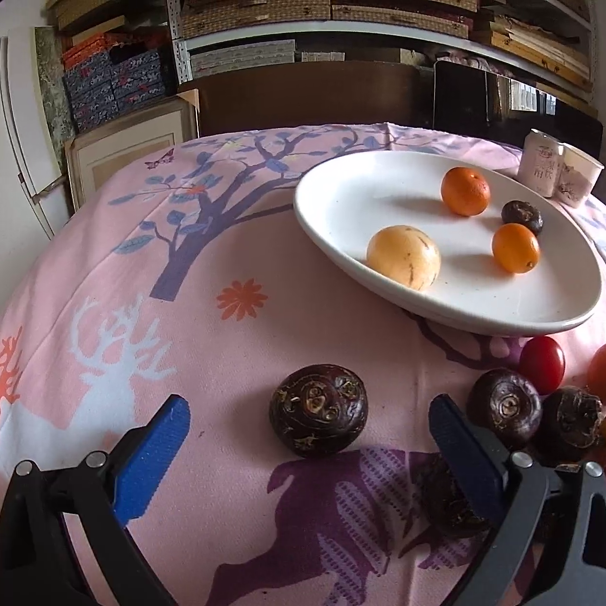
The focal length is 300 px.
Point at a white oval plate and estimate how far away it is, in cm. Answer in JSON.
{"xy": [354, 196], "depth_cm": 24.7}
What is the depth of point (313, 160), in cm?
34.2
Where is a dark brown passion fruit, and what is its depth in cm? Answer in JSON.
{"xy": [319, 408], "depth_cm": 11.0}
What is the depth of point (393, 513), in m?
0.10
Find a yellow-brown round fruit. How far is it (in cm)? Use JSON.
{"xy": [402, 252], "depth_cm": 14.5}
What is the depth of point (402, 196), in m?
0.25
